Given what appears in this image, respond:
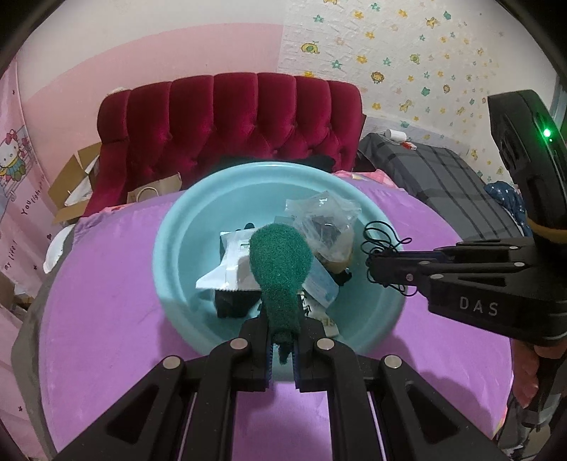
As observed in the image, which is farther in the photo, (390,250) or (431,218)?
(431,218)

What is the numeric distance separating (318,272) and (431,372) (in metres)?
0.230

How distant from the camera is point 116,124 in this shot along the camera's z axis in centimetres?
60.5

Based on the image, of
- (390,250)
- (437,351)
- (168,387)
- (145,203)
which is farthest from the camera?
(145,203)

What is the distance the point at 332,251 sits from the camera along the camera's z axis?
25.1cm

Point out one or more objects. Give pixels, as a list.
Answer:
- cord (384, 241)

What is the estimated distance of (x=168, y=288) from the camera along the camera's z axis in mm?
168

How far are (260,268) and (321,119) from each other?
977 millimetres

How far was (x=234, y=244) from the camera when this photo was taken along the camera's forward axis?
206 mm

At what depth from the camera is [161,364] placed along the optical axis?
63 millimetres

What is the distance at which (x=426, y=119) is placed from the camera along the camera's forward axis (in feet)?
3.717

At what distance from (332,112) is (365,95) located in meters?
0.343

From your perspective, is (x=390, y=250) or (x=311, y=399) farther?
(x=311, y=399)

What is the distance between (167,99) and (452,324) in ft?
3.591

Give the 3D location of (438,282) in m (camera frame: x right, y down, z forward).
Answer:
(0.076, 0.018, 0.083)

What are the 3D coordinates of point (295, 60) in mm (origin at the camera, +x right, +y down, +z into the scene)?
(75, -865, 747)

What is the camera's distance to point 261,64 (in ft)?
2.409

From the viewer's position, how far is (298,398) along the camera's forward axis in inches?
7.89
